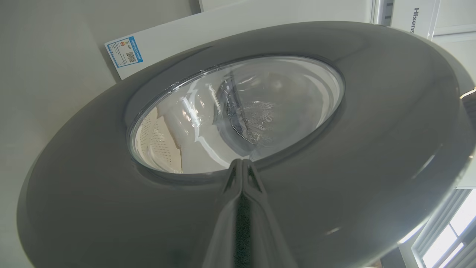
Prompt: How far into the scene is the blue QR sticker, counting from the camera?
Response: 51 centimeters

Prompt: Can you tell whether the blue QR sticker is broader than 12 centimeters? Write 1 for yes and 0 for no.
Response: 0

